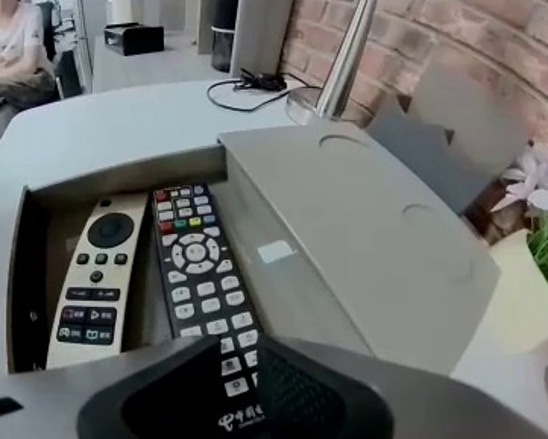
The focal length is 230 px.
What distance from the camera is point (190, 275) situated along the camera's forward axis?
130 millimetres

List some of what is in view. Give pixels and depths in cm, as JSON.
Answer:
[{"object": "black remote control", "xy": [193, 265], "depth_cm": 13.5}]

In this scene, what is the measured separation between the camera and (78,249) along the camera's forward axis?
4.69 inches

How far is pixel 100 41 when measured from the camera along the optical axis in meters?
0.690

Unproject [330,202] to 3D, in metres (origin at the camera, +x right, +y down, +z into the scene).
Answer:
(0.043, -0.013, 0.174)

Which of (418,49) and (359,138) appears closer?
(359,138)

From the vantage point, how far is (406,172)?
0.774 ft

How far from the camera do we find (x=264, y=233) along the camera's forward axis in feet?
0.569

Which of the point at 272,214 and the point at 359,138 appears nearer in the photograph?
the point at 272,214

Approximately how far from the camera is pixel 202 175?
0.205 meters

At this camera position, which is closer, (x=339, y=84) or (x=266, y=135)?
(x=266, y=135)

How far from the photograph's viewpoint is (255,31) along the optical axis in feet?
1.485

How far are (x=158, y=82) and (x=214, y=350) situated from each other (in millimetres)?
533

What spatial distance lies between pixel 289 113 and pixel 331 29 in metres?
0.245

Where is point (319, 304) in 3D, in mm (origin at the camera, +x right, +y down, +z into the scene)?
(28, 51, 134)

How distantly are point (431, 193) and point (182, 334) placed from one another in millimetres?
260

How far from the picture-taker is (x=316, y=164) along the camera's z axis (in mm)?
202

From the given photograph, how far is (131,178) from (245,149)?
10.1 cm
